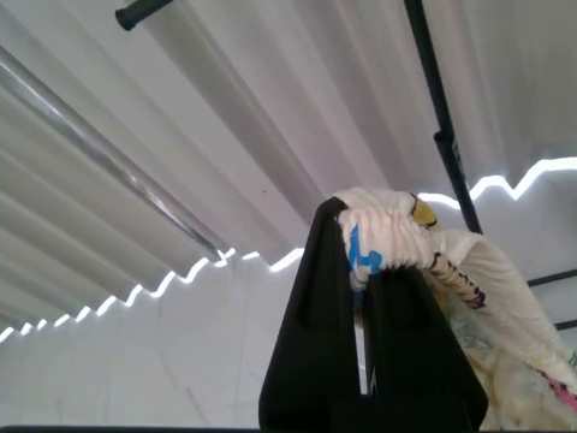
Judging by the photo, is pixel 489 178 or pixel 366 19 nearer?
pixel 366 19

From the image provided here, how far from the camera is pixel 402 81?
104.1 cm

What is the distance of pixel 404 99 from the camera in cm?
108.5

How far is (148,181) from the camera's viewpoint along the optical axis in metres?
1.391

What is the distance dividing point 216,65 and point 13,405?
1.856m

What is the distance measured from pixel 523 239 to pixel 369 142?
553 mm

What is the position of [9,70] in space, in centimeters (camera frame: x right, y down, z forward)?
(-74.5, -39.1, 108.0)

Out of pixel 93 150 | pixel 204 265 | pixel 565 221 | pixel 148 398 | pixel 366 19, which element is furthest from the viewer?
pixel 204 265

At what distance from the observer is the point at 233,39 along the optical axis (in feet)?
3.185

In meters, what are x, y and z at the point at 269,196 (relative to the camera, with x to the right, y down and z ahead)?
(-0.061, -0.067, 1.332)

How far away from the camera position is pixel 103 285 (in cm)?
185.9

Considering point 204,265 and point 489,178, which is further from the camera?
point 204,265

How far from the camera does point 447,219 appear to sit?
4.253 ft

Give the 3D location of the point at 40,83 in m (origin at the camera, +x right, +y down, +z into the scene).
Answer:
(-0.681, -0.366, 1.107)

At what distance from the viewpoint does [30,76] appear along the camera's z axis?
1.093m

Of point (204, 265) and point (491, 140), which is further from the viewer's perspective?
point (204, 265)

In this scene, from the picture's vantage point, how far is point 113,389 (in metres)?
1.617

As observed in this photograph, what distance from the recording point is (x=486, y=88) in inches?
40.21

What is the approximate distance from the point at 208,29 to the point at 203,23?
1.7 centimetres

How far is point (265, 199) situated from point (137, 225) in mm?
574

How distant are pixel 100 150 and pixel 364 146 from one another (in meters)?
0.848

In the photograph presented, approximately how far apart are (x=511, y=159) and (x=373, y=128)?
45.4 centimetres

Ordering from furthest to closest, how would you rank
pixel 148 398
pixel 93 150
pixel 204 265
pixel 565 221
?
pixel 204 265 > pixel 148 398 > pixel 93 150 > pixel 565 221
